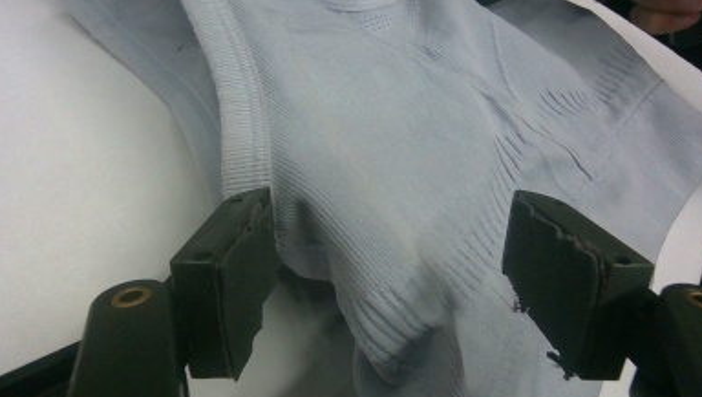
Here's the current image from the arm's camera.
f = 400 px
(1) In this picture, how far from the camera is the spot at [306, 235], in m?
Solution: 0.132 m
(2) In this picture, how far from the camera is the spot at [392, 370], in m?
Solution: 0.113 m
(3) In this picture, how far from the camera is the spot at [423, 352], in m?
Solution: 0.120 m
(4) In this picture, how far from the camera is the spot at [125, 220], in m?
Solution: 0.146 m
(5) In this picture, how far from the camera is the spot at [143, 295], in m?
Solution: 0.070 m
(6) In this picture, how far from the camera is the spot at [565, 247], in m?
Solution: 0.080 m
